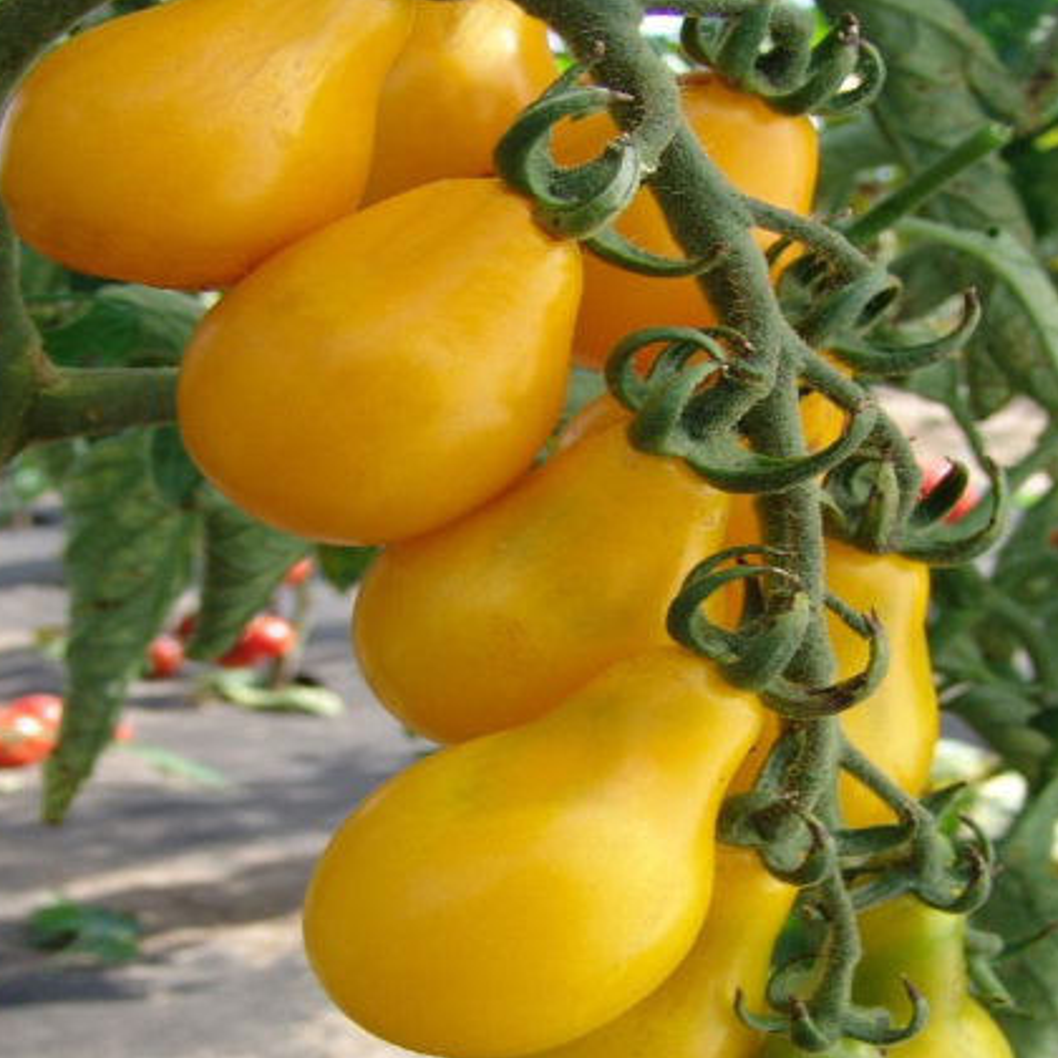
In camera coordinates, pixel (525, 535) has a depth of 25 centimeters.
The camera is separated from the ripening tomato at (532, 865) by 24 centimeters.
As far as I can tell, the tomato cluster at (532, 633) is 25 centimeters from the camera.
Relative to the camera, pixel (303, 396) sits at a depth of 24 centimeters.
Pixel (507, 1008) is at a depth of 24 centimeters.
